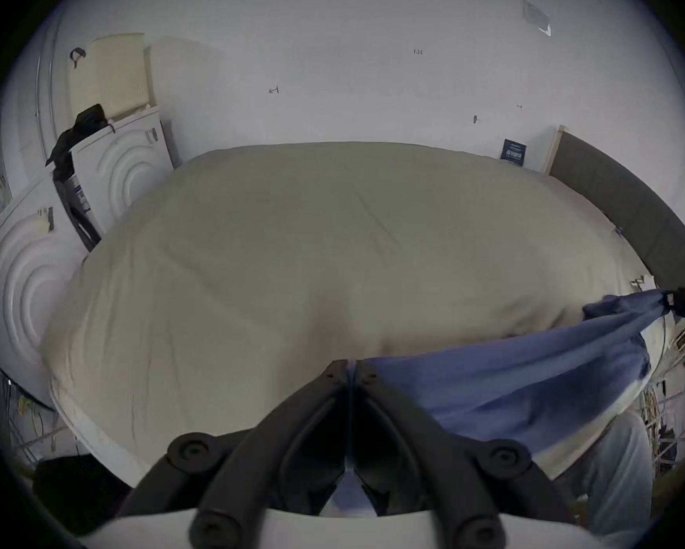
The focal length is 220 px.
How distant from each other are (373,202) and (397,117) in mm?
714

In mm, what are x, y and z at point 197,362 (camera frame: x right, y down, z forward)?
(-175, 106, 217)

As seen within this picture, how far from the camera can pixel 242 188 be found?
0.524 meters

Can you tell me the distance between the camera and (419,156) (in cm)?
73.1

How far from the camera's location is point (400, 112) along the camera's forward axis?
0.819 metres

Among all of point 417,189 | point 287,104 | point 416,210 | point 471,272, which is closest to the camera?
point 471,272

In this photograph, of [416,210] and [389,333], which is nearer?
[389,333]

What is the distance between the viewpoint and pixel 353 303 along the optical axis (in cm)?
27.4

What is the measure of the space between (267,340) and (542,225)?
672 mm

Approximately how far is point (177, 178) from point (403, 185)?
83.0 centimetres

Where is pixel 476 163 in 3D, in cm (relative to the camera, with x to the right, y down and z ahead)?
(55.8, -46.6, 74.4)

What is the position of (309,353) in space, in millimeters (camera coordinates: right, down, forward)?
(-37, 87, 231)

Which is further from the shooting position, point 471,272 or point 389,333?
point 471,272

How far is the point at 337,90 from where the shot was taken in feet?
2.485

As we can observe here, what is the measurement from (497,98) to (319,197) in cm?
110.0

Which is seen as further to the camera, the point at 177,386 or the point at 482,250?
the point at 482,250

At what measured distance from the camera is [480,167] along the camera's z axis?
0.713m

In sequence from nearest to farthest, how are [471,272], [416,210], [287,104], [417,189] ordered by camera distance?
[471,272] → [416,210] → [417,189] → [287,104]

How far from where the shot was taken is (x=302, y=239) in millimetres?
363

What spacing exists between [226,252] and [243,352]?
0.623ft

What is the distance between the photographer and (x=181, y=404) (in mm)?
180

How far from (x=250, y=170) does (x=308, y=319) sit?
0.588m

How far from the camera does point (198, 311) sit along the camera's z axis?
10.45 inches
